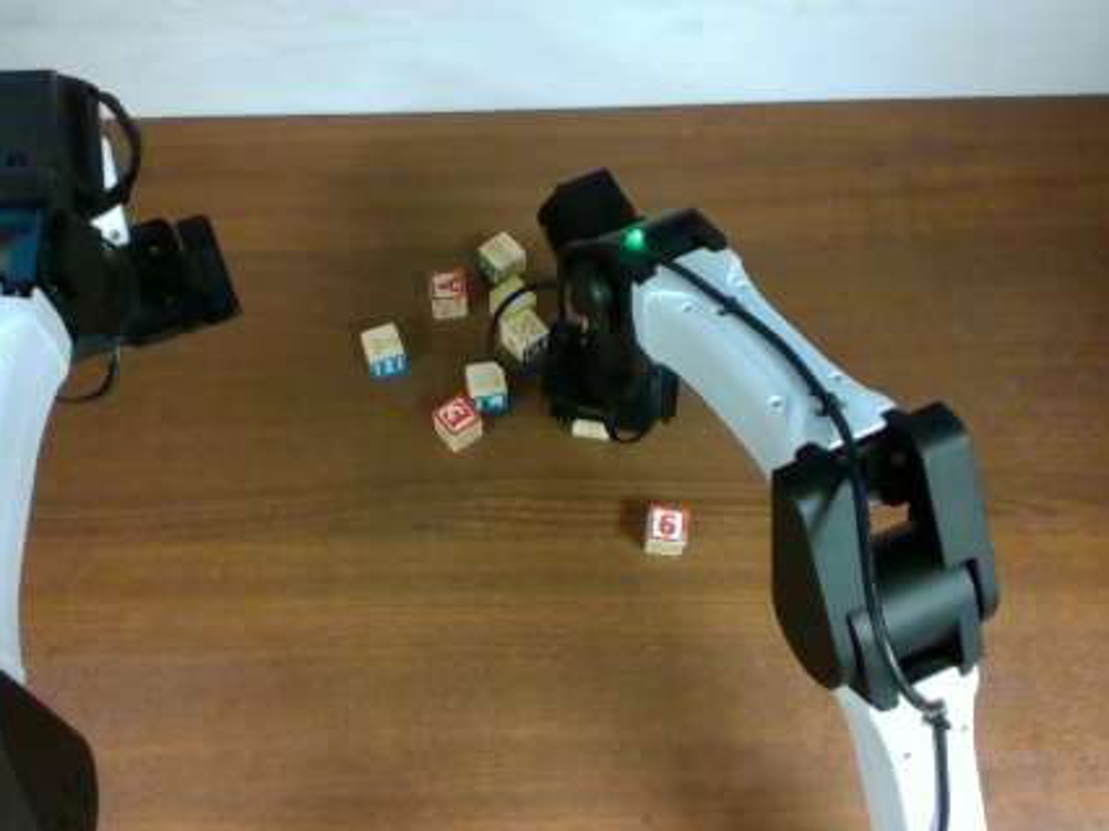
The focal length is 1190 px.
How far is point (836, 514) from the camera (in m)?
0.548
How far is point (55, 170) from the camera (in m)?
0.588
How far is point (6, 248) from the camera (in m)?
0.524
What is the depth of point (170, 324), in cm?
71.4
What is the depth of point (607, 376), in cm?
83.2
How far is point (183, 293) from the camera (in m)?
0.713
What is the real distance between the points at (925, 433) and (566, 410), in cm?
35.9
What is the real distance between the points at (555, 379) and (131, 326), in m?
0.313
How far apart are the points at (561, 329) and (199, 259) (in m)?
0.280
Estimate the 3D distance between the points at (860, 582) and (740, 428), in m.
0.119
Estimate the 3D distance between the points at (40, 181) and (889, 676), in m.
0.483
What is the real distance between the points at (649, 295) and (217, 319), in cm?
26.5
